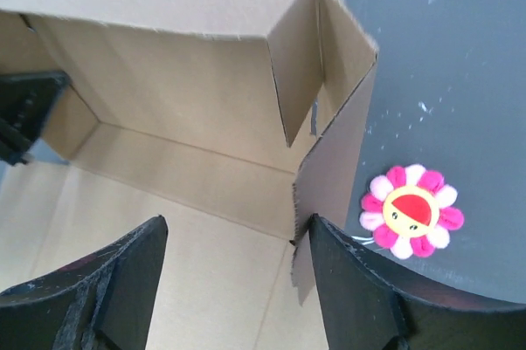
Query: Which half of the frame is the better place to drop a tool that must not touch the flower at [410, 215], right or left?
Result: Left
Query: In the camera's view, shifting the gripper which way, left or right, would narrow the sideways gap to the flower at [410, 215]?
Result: Right
